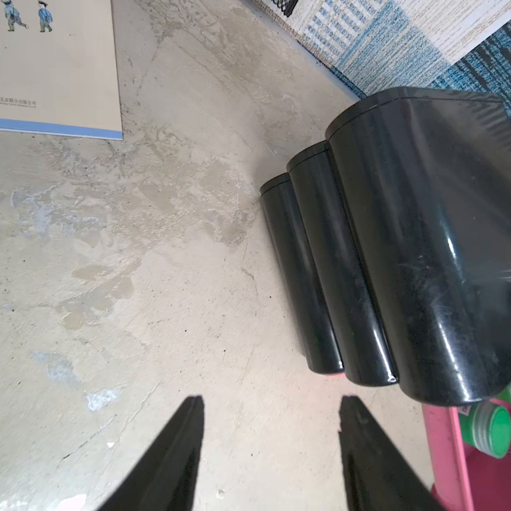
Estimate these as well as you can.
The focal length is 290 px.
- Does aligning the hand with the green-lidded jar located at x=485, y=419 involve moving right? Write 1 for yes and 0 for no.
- 1
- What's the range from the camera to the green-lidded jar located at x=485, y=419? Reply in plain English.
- The green-lidded jar located at x=485, y=419 lies at roughly 0.209 m from the camera.
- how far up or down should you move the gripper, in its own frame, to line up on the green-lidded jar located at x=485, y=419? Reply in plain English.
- In the tool frame, the up-or-down offset from the tool line to the green-lidded jar located at x=485, y=419 is 0.111 m down.
